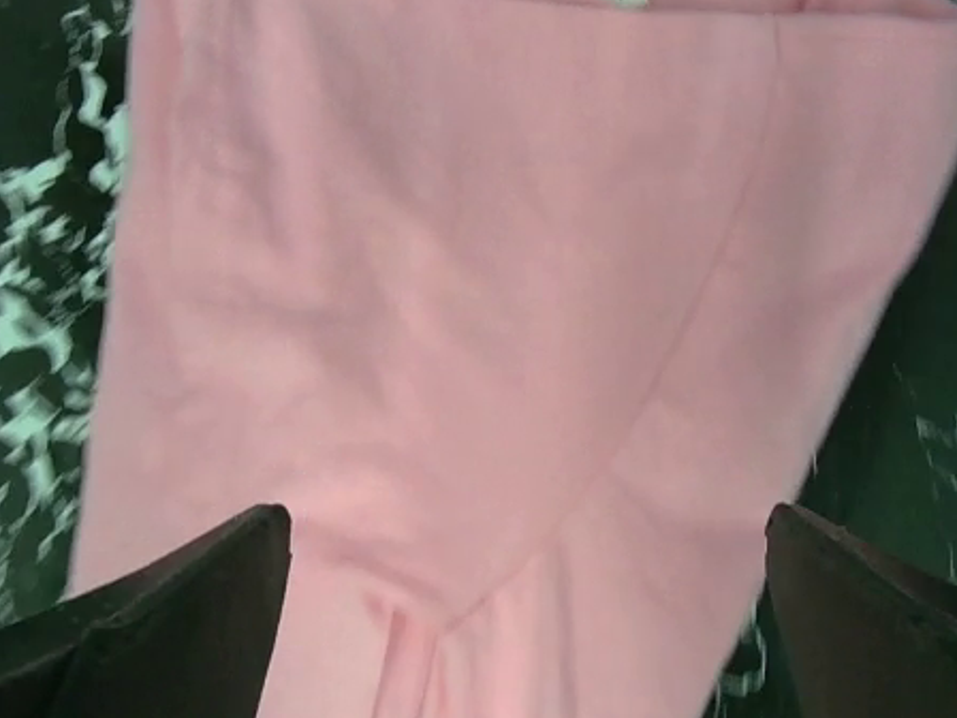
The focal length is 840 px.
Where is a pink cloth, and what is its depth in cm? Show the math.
Position in the image: (541, 255)
Opposite edges: (100, 378), (812, 452)
Size in pixels = √((812 − 100)² + (452 − 378)²) = 716 px
Real size ≈ 23.2 cm
Distance from the camera = focal length × real size / size in pixels = 840 × 23.2 / 716 = 27.2 cm
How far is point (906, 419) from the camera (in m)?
0.265
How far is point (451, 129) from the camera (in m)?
0.247
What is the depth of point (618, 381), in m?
0.263
